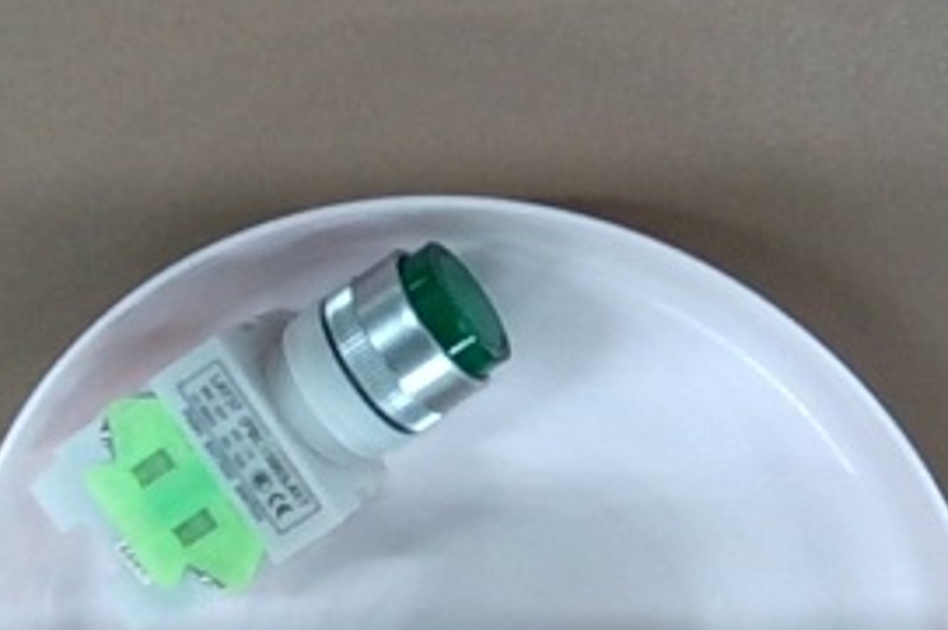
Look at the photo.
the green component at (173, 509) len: 3.4 centimeters.
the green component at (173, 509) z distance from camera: 22.0 centimeters.
